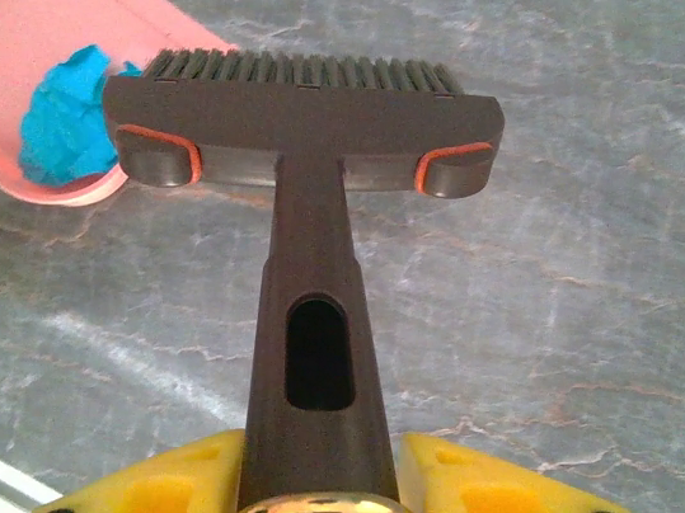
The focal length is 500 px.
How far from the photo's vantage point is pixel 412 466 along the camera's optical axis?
78 millimetres

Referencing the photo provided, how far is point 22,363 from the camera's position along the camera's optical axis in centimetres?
26.3

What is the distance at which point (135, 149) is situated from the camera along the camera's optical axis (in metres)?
0.152

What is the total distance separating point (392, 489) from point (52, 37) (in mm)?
293

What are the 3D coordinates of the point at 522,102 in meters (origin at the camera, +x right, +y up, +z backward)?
(0.094, 0.080, -0.261)

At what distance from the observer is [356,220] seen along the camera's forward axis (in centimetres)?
26.1

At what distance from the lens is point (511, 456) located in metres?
0.259

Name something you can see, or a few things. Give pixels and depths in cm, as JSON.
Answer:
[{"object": "bright blue scrap", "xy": [66, 109], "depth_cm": 25.4}, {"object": "dark brown plastic hand brush", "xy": [314, 109], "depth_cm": 17.5}]

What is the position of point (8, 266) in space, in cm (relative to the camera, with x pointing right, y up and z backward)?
(-18.1, -0.5, -26.4)

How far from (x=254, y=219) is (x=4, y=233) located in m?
0.137

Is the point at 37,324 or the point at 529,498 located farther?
the point at 37,324

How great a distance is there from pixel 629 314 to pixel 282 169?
208mm

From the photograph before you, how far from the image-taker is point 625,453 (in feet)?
0.846

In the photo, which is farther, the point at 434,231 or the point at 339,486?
the point at 434,231

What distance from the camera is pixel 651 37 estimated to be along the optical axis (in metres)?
0.260

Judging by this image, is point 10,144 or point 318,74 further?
point 10,144

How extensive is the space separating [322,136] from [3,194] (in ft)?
0.670

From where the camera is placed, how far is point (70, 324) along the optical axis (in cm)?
26.3
